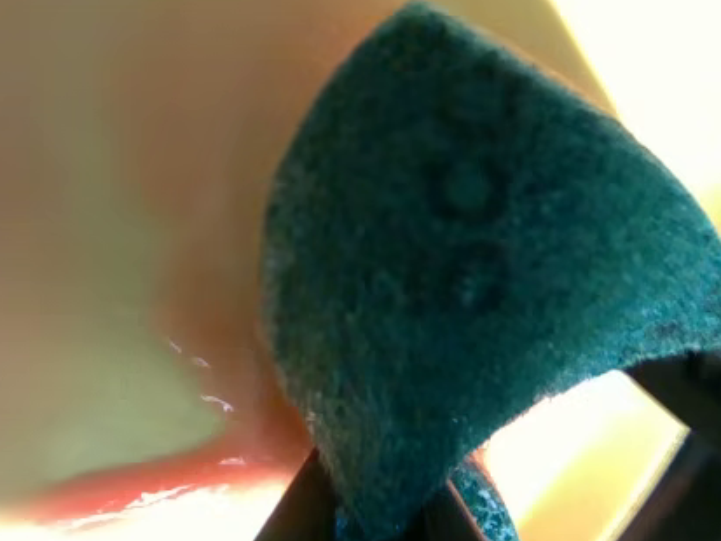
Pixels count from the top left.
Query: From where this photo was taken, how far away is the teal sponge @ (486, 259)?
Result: Roughly 8 centimeters
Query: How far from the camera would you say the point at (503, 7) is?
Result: Roughly 9 centimeters
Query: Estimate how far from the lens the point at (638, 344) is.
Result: Roughly 9 centimeters
